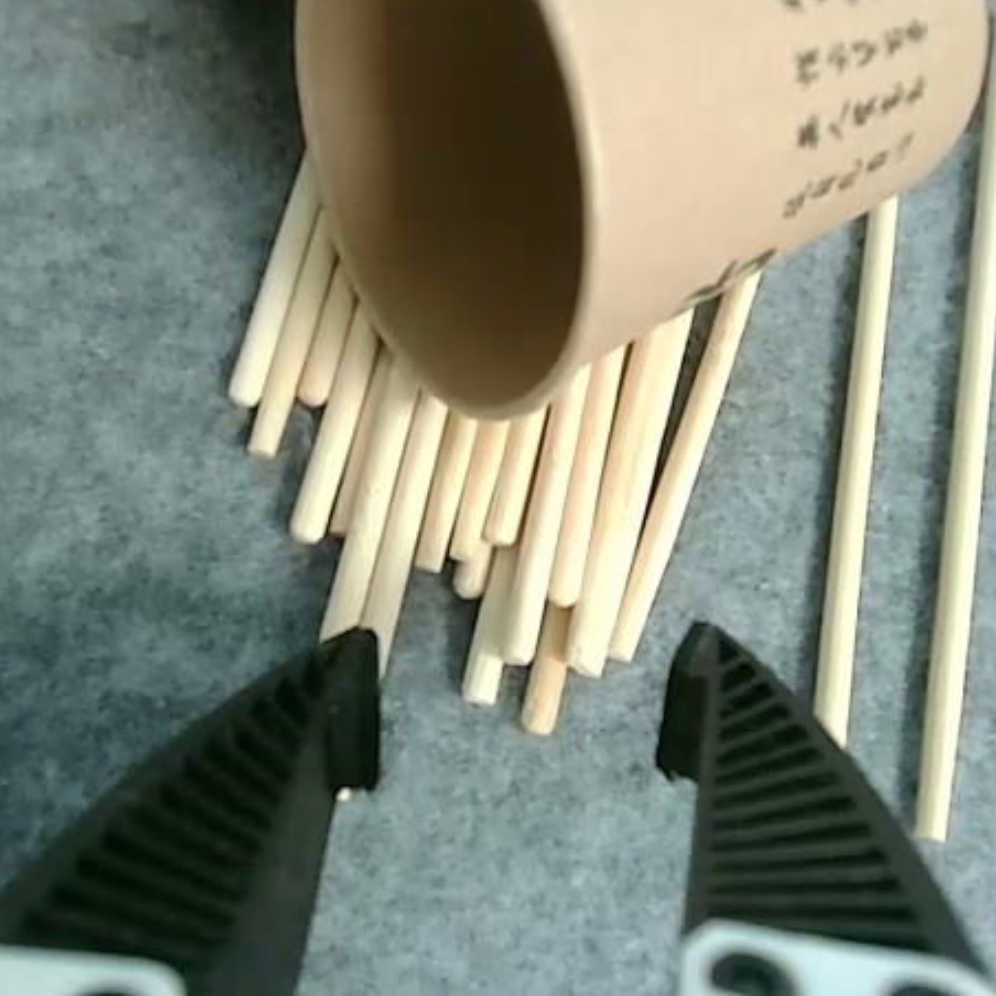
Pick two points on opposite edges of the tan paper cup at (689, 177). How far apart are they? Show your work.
True size: about 10.2 cm
Edges: (318, 177), (919, 177)
Size in the image = 919 - 318 = 601 px
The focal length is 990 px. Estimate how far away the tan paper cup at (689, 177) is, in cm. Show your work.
Depth = focal length * true size / size in the image = 990 * 10.2 / 601 = 16.8 cm
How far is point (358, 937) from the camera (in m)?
0.149
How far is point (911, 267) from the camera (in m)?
0.219
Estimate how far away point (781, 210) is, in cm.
14.0
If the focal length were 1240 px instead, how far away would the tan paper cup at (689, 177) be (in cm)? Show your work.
Depth = focal length * true size / size in the image = 1240 * 10.2 / 601 = 21.0 cm
